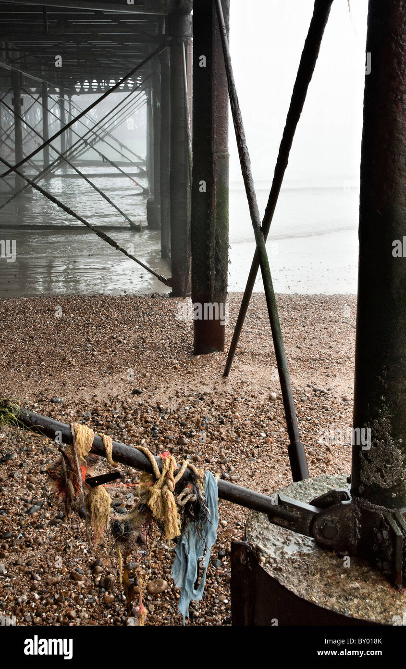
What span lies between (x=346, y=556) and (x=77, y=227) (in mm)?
7776

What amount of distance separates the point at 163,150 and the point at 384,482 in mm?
8699

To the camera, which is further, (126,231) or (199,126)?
(126,231)

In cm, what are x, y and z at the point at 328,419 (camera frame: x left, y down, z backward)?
(-101, 68, -486)

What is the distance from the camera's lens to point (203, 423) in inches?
186

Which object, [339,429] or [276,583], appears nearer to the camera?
[276,583]

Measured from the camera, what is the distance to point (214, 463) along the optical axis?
165 inches

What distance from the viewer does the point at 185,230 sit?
8133mm

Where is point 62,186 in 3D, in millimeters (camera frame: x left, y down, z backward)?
(5538, -5793, -23953)

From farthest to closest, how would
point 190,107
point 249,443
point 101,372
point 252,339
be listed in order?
point 190,107
point 252,339
point 101,372
point 249,443

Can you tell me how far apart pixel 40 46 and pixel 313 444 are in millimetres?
13056

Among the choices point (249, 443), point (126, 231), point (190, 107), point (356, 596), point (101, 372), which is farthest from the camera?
point (126, 231)

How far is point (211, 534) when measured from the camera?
85.7 inches

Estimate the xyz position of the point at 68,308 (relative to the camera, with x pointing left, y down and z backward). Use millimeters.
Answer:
(1701, -326, -7727)

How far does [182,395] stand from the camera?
5.28 metres

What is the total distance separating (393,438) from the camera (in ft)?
6.88

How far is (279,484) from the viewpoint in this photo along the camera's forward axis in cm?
395

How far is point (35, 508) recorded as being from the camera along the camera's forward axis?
3584 mm

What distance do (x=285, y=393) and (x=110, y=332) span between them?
4074 mm

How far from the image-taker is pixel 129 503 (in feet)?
11.8

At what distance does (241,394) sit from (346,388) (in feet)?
3.24

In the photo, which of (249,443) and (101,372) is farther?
(101,372)

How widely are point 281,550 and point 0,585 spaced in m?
1.51
